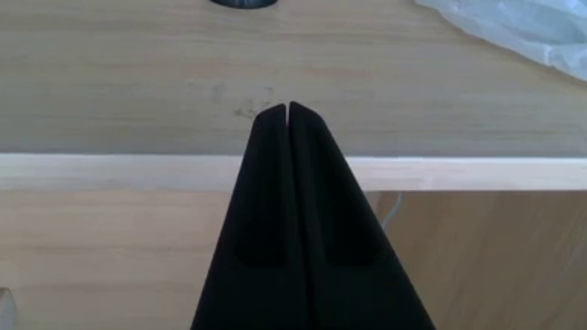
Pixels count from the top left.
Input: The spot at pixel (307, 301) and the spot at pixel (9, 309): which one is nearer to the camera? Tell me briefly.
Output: The spot at pixel (307, 301), I think.
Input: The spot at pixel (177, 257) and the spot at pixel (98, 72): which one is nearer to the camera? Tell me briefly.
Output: The spot at pixel (98, 72), I think.
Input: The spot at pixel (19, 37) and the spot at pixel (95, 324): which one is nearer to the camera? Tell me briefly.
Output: The spot at pixel (19, 37), I think.
